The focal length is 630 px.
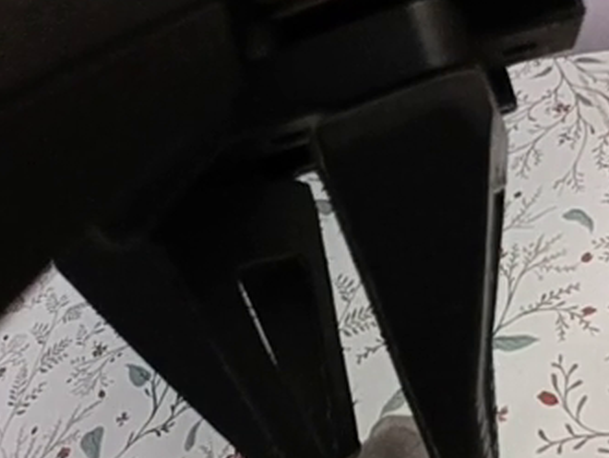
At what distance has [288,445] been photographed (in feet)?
0.32

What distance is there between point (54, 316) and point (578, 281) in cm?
42.8

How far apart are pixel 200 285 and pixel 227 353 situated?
1.1 centimetres

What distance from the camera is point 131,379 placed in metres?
0.42

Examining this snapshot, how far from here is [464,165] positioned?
7.3 cm

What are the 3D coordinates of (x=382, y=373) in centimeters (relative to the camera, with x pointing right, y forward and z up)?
(4.3, 33.8, -8.0)

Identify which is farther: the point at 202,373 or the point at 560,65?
the point at 560,65

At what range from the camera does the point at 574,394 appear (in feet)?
0.91

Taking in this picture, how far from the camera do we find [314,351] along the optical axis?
10.9 centimetres

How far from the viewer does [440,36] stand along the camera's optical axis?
7.0 centimetres

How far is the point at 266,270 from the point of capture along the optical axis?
0.354 feet

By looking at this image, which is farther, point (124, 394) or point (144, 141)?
point (124, 394)

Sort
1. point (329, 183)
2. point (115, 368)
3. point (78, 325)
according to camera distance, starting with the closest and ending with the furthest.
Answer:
point (329, 183), point (115, 368), point (78, 325)

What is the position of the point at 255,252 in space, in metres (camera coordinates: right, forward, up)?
(-0.008, 0.105, -0.004)

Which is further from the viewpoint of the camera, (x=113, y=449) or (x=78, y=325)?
(x=78, y=325)

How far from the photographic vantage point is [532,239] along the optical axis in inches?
14.80

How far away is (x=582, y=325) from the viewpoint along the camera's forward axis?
307mm

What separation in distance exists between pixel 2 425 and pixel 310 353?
42.0 centimetres

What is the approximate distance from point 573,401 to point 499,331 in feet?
0.21

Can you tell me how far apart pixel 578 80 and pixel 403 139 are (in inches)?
20.14

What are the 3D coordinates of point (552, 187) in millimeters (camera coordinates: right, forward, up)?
(170, 409, 30)

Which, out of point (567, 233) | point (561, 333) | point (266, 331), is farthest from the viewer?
point (567, 233)

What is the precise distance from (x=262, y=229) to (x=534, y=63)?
21.15 inches
